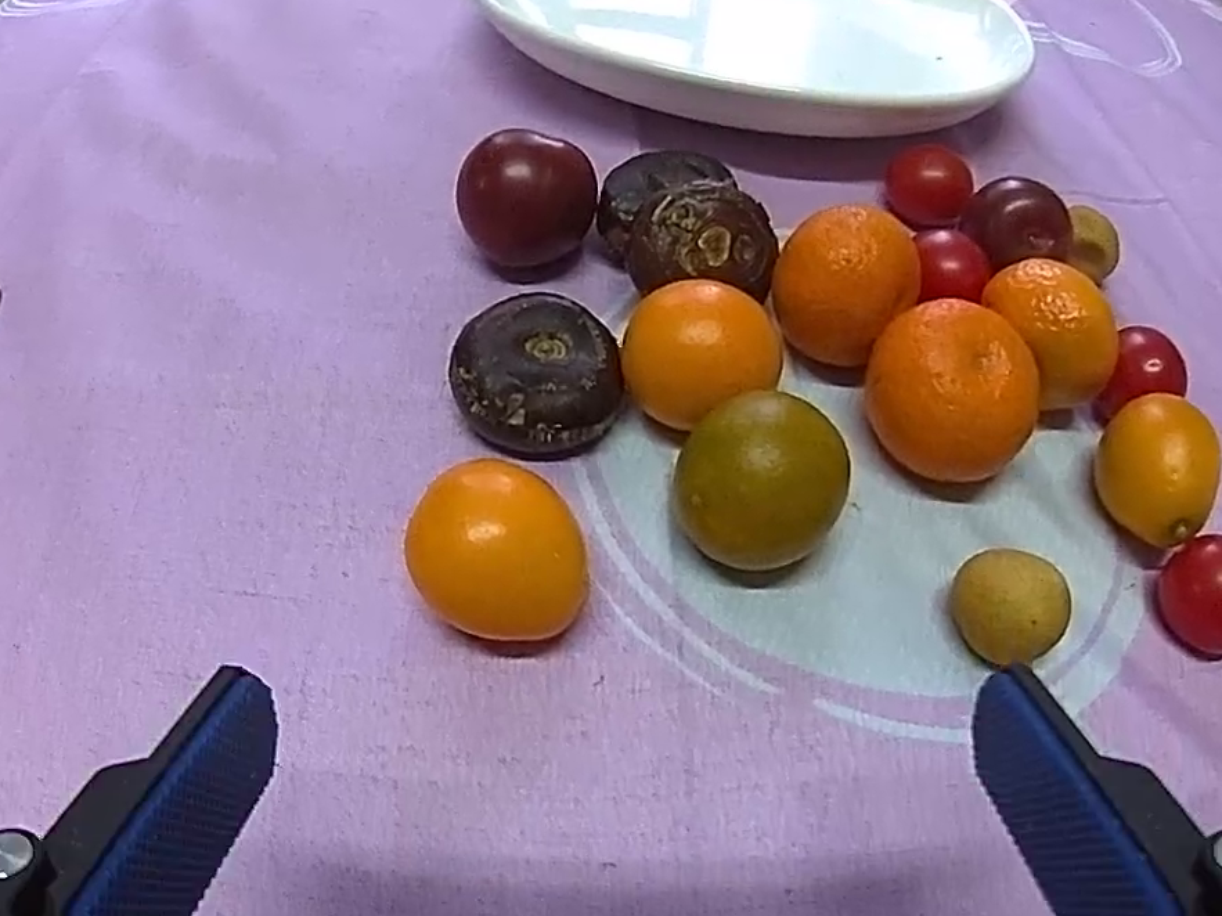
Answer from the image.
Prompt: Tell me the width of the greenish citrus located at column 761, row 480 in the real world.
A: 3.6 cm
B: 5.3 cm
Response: A

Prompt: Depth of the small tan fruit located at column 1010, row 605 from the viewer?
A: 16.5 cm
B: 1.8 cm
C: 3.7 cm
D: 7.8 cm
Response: A

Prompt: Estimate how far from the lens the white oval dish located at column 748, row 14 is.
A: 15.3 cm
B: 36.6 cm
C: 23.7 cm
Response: B

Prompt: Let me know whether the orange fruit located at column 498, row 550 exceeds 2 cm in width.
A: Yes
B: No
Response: A

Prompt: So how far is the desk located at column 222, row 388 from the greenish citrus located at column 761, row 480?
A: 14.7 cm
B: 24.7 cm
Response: A

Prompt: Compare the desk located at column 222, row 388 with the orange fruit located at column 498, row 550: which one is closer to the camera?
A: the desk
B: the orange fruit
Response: B

